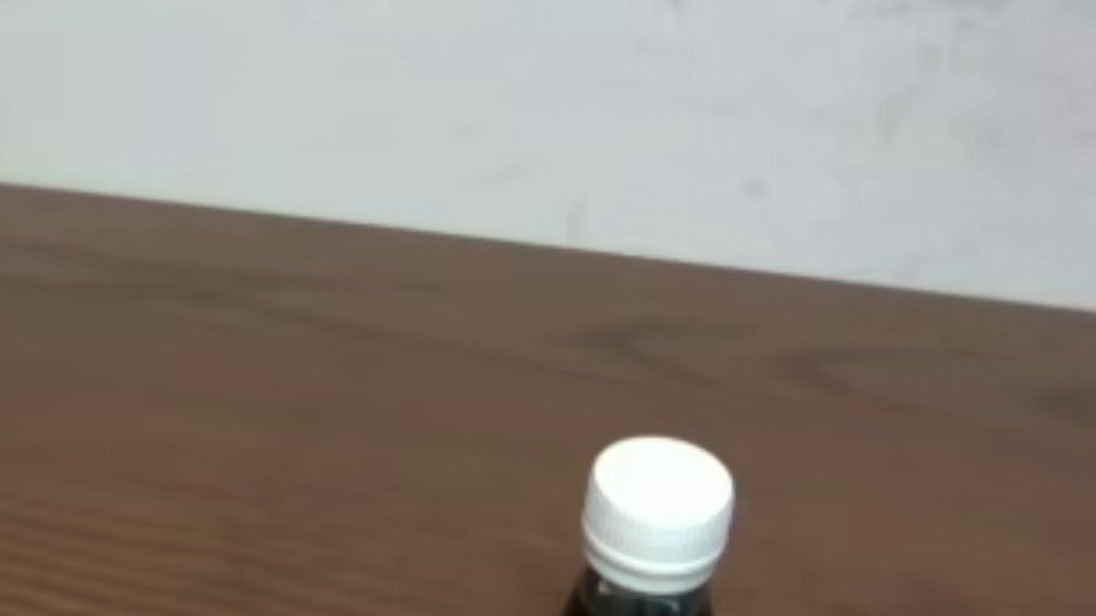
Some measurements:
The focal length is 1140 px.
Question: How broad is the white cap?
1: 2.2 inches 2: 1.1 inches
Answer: 2: 1.1 inches

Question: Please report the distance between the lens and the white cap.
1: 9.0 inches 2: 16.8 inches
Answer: 1: 9.0 inches

